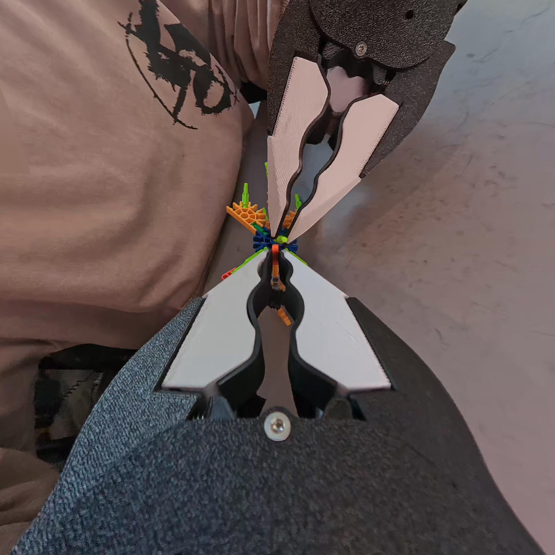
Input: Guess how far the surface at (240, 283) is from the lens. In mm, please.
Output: 105 millimetres
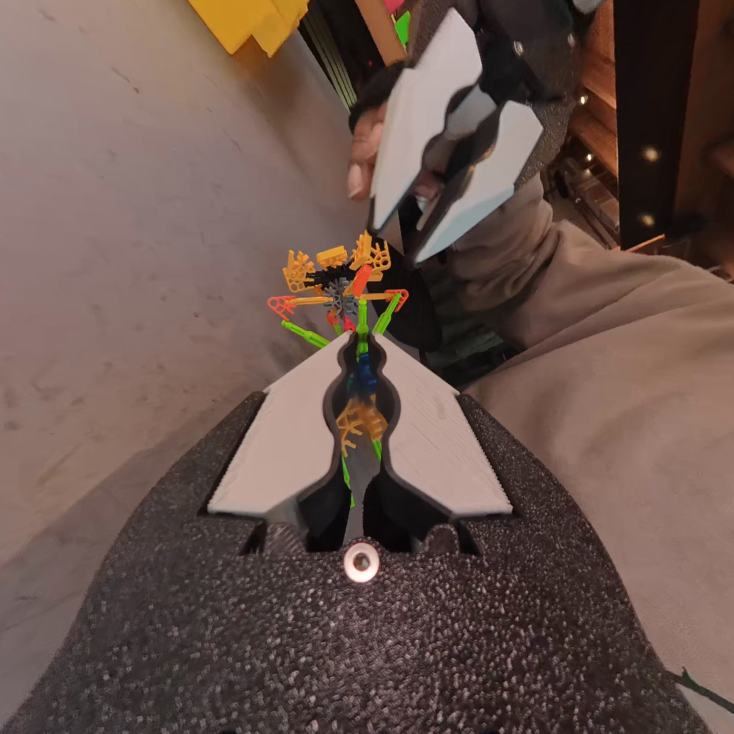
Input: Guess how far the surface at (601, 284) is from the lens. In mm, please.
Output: 336 millimetres
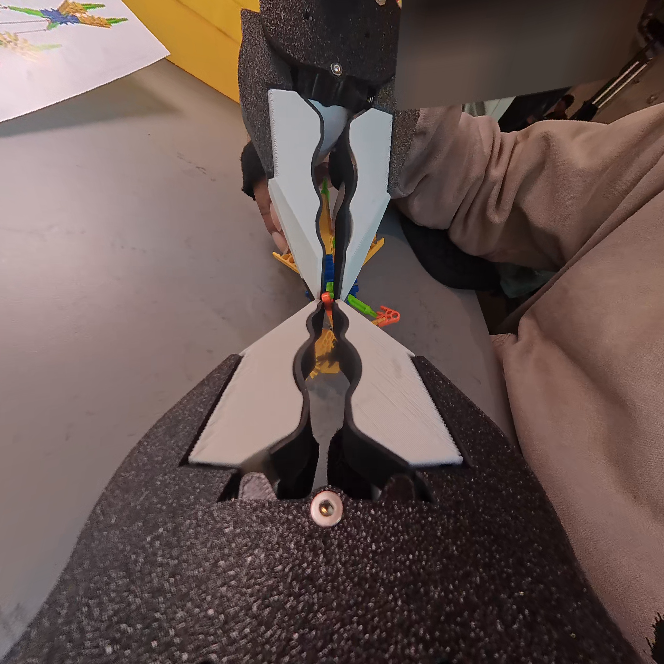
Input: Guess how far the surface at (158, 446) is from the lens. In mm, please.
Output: 67 millimetres
